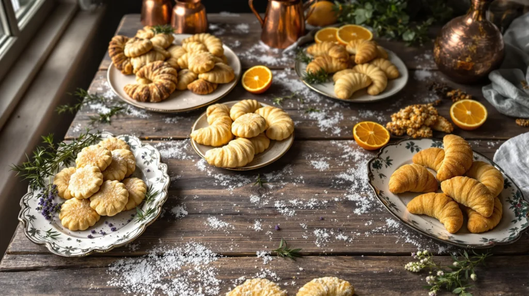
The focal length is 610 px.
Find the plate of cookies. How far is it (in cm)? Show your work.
Position in the image: (97, 198)
Opposite edges: (28, 237), (160, 162)
Span in pixels = sqrt((160 - 28)^2 + (237 - 162)^2) = 152 px
Physical span ≈ 26.4 cm
Depth = focal length * physical span / span in pixels = 610 * 26.4 / 152 = 105.9 cm
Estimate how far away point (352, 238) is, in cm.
107.1
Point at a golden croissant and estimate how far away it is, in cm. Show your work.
Position in the image: (438, 209)
Opposite edges: (413, 198), (462, 220)
Span in pixels = sqrt((462 - 413)^2 + (220 - 198)^2) = 54 px
Physical span ≈ 9.4 cm
Depth = focal length * physical span / span in pixels = 610 * 9.4 / 54 = 106.2 cm
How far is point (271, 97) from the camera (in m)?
1.371
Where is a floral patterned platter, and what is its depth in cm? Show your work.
Position in the image: (106, 224)
Opposite edges: (37, 243), (168, 177)
Span in pixels = sqrt((168 - 37)^2 + (243 - 177)^2) = 147 px
Physical span ≈ 25.1 cm
Depth = focal length * physical span / span in pixels = 610 * 25.1 / 147 = 104.2 cm
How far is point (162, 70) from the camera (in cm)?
132.5
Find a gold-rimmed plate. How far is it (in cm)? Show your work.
Position in the image: (177, 95)
Opposite edges: (114, 92), (238, 80)
Span in pixels = sqrt((238 - 114)^2 + (92 - 80)^2) = 125 px
Physical span ≈ 27.3 cm
Depth = focal length * physical span / span in pixels = 610 * 27.3 / 125 = 133.2 cm
